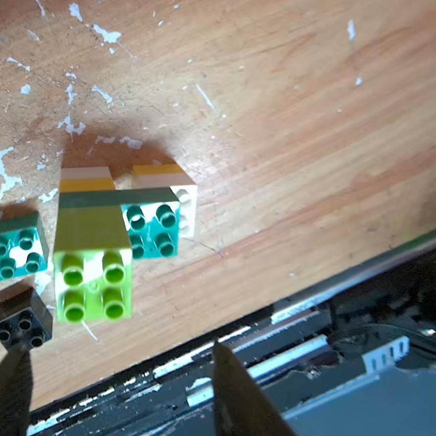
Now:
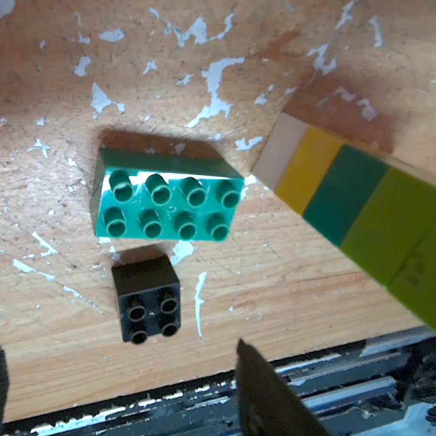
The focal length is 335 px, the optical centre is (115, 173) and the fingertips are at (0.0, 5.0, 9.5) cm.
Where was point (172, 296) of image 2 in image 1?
[26, 317]
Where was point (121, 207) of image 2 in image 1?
out of view
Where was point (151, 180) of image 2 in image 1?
out of view
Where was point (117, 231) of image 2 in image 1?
out of view
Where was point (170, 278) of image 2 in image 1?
[30, 303]
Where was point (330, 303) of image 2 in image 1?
[202, 287]
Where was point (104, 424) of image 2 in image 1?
[59, 426]
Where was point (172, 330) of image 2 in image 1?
[37, 342]
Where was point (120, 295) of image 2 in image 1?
out of view
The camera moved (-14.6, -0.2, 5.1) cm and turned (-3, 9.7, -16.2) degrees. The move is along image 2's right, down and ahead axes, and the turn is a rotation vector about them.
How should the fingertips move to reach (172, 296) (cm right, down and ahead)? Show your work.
In image 1: (26, 317)
Lens distortion: small
Without the rotation = (26, 317) rotated by (3, -9.7, 16.2) degrees = (-72, 266)
Parallax in x = -72 − 172 = -244 px
Pixels from centre = -72 − 115 = -187 px
Depth = (focal length × move right − pixels from centre × move ahead) / parallax = (335 × (-14.6) − (-187) × 5.1) / (-244) = (-4891 − (-953.7)) / (-244) = -3937.3 / (-244) = 16.1 cm
Right of the camera ≈ 2.7 cm
Down from the camera ≈ 5.5 cm
From the fingertips = (right, down, depth) − fingertips = (2.7, 5.5, 16.1) − (0.0, 5.0, 9.5) = (2.7, 0.5, 6.6) cm
Is that point where the fingertips would close? no
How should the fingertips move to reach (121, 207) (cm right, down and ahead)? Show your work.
In image 1: out of view, so can't triangulate
Depth ≈ 14.1 cm
Right of the camera = (x − centre x) × depth / focal length = (121 − 115) × 14.1 / 335 = 0.3 cm
Down from the camera = (y − centre y) × depth / focal length = (207 − 173) × 14.1 / 335 = 1.4 cm
From the fingertips = (right, down, depth) − fingertips = (0.3, 1.4, 14.1) − (0.0, 5.0, 9.5) = (0.3, -3.6, 4.6) cm
Is that point where the fingertips would close? no
